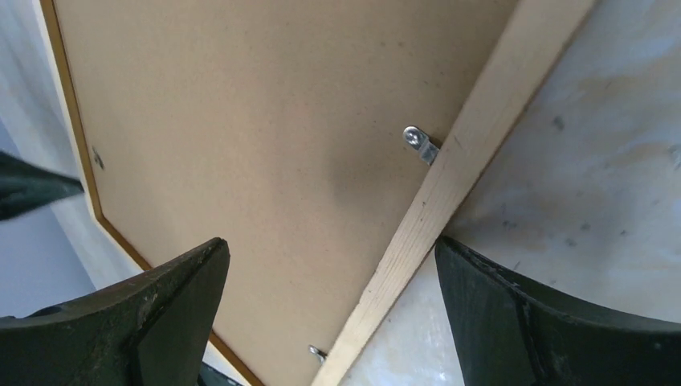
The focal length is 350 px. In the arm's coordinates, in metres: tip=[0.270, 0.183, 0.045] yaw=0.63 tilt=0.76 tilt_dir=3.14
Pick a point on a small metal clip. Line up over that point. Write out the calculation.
Small metal clip: at (417, 138)
Where the gripper would land: (367, 218)
Gap right in the picture ≈ 0.022 m
Gap up in the picture ≈ 0.043 m
Picture right, in the arm's axes = (cos(yaw), sin(yaw)) = (cos(0.63), sin(0.63)) = (0.808, 0.589)
Picture up, in the arm's axes = (-sin(yaw), cos(yaw)) = (-0.589, 0.808)
Move = gap right · picture right + gap up · picture up = 0.022 · (0.808, 0.589) + 0.043 · (-0.589, 0.808) = (-0.008, 0.048) m
New position = tip + move = (0.270, 0.183) + (-0.008, 0.048) = (0.262, 0.231) m
Distance to move = √((-0.008)² + 0.048²) = 0.049 m
Lined up to begin with (within 0.02 m)? 0.049 ≥ 0.02, so no
